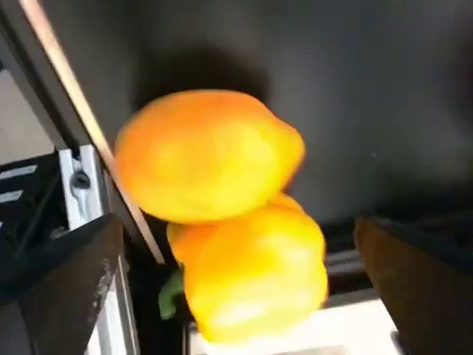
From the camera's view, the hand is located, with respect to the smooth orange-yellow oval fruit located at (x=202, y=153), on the right.
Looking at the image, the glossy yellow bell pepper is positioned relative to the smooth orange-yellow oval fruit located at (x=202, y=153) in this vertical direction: down.
